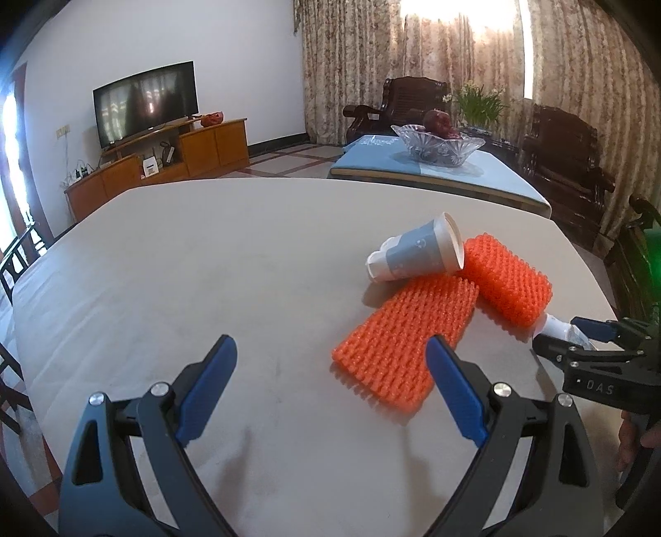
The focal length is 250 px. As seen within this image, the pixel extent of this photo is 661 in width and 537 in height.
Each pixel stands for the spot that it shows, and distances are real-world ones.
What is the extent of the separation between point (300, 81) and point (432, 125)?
11.884ft

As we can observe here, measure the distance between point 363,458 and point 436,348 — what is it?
0.268 feet

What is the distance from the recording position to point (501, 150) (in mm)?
1597

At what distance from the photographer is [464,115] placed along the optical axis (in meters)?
1.68

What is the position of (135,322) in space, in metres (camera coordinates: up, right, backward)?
(-0.053, -0.207, -0.203)

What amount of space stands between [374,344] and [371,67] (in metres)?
3.45

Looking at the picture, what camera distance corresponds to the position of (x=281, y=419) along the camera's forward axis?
0.461ft

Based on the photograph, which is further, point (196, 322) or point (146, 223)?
point (146, 223)

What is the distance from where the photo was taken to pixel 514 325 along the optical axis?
0.18 meters

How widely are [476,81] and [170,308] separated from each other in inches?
116.23

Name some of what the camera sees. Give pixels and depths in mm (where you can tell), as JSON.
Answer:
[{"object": "pale grey tabletop", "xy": [165, 264], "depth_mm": 280}, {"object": "flat orange foam net", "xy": [396, 331]}, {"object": "blue cover", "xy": [454, 174], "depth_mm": 544}, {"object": "wooden cabinet", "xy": [165, 165], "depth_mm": 2128}]

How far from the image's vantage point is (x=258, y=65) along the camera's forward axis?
2.44 metres

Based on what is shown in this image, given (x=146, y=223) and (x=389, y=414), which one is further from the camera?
(x=146, y=223)

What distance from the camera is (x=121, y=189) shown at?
167.6cm

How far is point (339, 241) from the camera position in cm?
30.3

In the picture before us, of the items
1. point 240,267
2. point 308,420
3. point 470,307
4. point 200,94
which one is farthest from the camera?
point 200,94

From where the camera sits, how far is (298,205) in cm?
39.1

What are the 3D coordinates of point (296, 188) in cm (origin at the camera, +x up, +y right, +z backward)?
(15.6, -6.8, -45.6)
